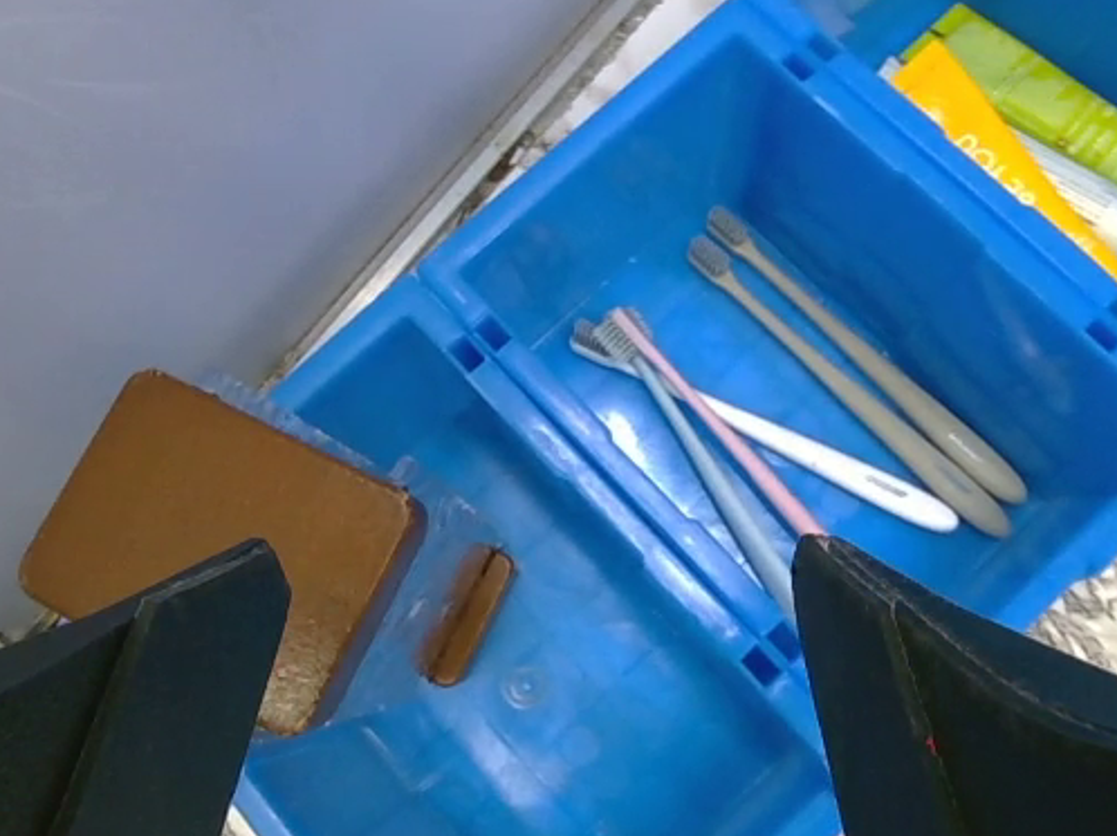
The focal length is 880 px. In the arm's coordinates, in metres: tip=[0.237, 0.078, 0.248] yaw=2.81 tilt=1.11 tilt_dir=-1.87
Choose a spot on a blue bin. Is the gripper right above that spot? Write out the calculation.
Blue bin: pixel (584, 805)
Going straight down, the gripper lands at: (592, 615)
Offset right in the image ~ -0.005 m
Offset up in the image ~ -0.078 m
Image right, in the arm's axes = (cos(yaw), sin(yaw)) = (cos(2.81), sin(2.81)) = (-0.946, 0.326)
Image up, in the arm's axes = (-sin(yaw), cos(yaw)) = (-0.326, -0.946)
Move = offset right * image right + offset up * image up = -0.005 * (-0.946, 0.326) + (-0.078) * (-0.326, -0.946) = (0.030, 0.072) m
Target = tip + move = (0.237, 0.078) + (0.030, 0.072) = (0.267, 0.150) m
Distance to move = sqrt(0.030**2 + 0.072**2) = 0.078 m
Lined up (within 0.02 m)? 0.078 >= 0.02, so no
